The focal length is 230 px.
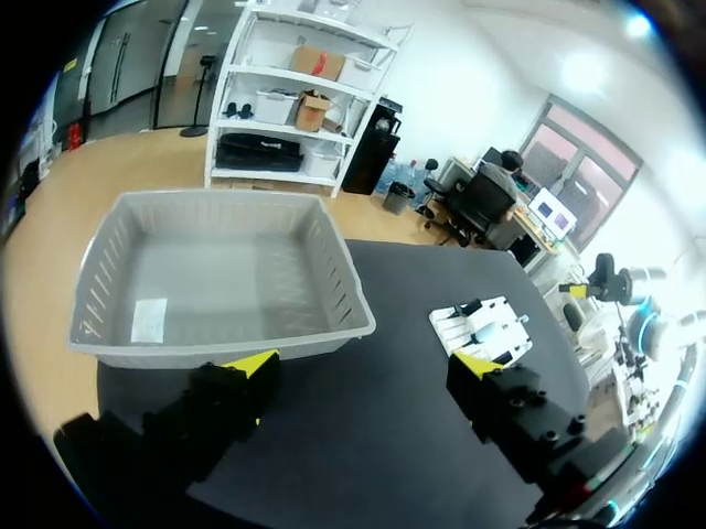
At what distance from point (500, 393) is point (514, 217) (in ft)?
8.111

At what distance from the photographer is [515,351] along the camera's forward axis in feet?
1.323

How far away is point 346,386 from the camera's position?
24.7 centimetres

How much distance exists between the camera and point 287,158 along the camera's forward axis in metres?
1.670

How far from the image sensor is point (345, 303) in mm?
271

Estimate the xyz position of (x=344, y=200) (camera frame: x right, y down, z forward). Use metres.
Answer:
(-0.173, -0.645, 2.090)

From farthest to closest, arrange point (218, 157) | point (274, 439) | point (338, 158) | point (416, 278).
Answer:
point (338, 158) → point (218, 157) → point (416, 278) → point (274, 439)

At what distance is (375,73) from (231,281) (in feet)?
5.900

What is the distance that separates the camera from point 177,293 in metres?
0.230

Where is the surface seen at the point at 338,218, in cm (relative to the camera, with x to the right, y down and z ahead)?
(-20.5, -41.1, 184.7)

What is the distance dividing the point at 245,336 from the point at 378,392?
176 millimetres

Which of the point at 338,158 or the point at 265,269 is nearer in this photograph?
the point at 265,269

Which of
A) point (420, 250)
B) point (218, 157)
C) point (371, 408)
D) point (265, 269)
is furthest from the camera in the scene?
point (218, 157)

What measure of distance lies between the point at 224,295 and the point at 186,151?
8.391 feet

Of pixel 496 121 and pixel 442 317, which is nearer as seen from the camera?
pixel 442 317

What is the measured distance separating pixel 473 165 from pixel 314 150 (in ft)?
6.335

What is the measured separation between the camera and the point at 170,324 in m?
0.202

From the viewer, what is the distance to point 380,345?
30.6cm

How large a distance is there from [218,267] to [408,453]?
13.83 inches

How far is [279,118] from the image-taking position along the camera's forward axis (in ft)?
4.248

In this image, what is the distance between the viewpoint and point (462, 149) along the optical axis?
2436 mm

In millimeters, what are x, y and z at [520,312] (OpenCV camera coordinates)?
(438, 121, 535)

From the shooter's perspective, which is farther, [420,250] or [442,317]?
[420,250]
